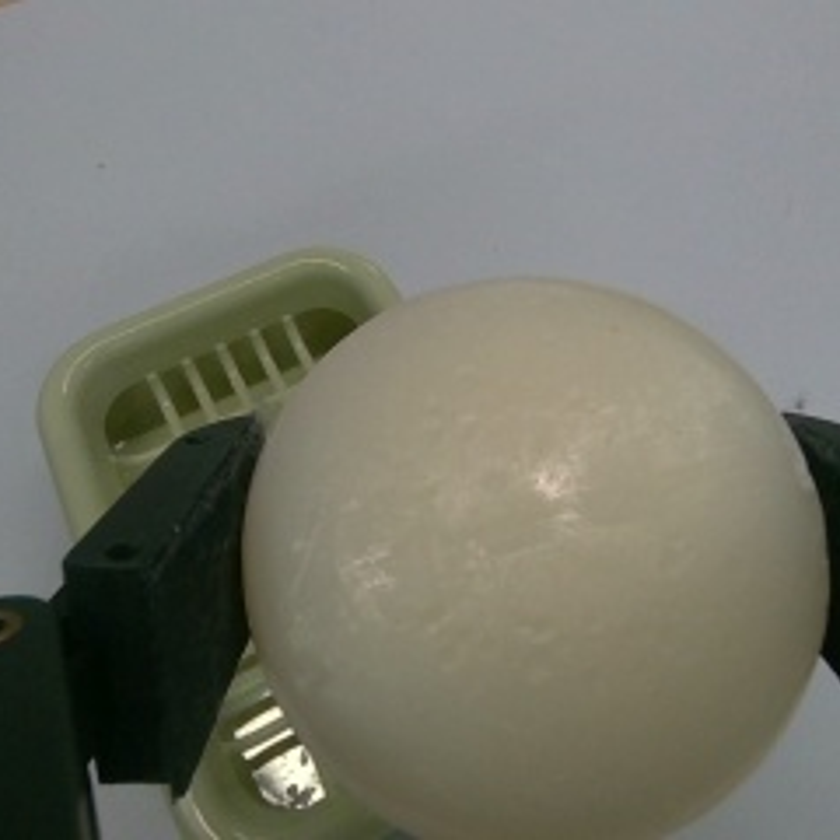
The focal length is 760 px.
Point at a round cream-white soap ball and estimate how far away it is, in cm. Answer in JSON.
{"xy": [537, 568], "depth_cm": 7.1}
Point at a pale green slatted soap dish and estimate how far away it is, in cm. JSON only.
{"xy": [204, 358], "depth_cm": 18.2}
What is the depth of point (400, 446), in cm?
7.6
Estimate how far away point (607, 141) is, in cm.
24.3
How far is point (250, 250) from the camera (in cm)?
22.2
